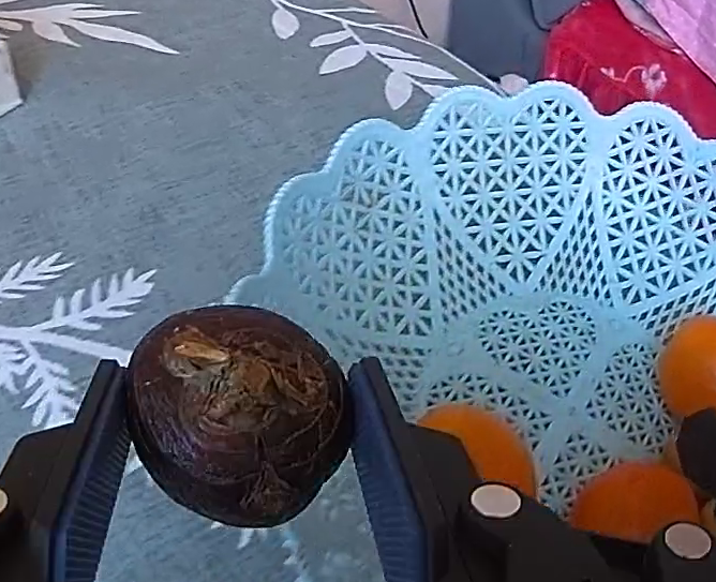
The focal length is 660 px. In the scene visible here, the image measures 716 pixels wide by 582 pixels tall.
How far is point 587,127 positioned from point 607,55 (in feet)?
3.937

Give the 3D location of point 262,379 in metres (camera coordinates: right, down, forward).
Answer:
(-0.016, 0.015, 0.109)

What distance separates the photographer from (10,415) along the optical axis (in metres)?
0.199

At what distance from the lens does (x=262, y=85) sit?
33.8cm

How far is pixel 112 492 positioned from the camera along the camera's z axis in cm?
10.0

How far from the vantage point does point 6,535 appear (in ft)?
0.234

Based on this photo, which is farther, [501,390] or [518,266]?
[518,266]

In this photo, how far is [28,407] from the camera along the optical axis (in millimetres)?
202

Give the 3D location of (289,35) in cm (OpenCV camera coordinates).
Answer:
(-3.8, -15.3, 37.5)

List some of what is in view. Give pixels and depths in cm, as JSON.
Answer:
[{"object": "passion fruit", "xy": [241, 418], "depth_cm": 10.6}]

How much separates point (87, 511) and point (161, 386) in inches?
1.10

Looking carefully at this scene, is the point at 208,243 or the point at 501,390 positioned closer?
the point at 501,390

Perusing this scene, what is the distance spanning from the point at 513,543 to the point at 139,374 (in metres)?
0.069

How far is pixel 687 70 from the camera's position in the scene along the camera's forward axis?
3.822 ft

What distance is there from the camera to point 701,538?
0.077m

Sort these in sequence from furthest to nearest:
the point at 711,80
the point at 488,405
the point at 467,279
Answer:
the point at 711,80 → the point at 467,279 → the point at 488,405

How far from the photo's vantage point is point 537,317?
0.241m

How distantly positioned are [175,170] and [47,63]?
132 millimetres
